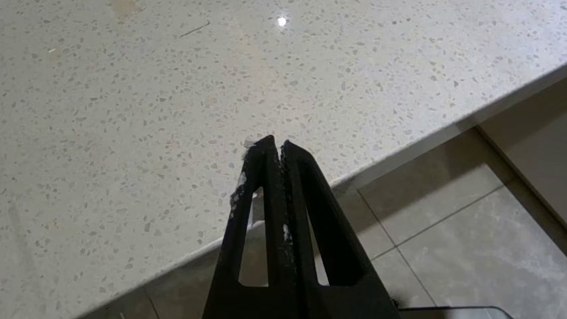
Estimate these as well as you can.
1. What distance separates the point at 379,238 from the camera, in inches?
approximately 46.4 inches
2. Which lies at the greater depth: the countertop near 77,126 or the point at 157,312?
the point at 157,312
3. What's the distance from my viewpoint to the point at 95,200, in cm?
approximately 25.7 centimetres
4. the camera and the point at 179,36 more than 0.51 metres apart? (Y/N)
N
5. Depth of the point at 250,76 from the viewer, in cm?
approximately 30.7 centimetres
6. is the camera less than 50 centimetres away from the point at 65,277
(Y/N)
Y
